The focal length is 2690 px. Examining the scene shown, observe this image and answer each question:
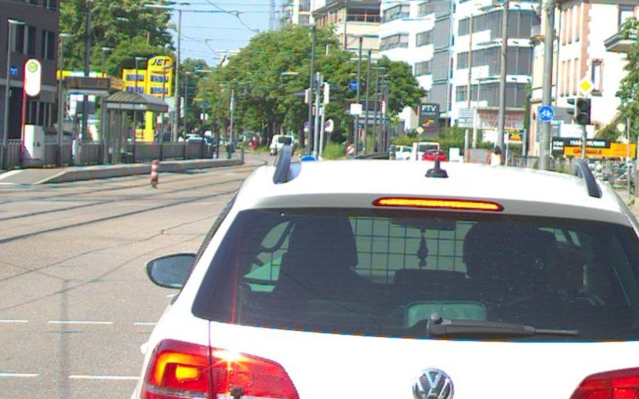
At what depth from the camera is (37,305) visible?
23.0m

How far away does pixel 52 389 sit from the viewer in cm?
1555

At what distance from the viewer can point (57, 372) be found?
16589mm

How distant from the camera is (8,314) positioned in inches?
847

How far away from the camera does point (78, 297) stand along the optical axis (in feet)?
78.9
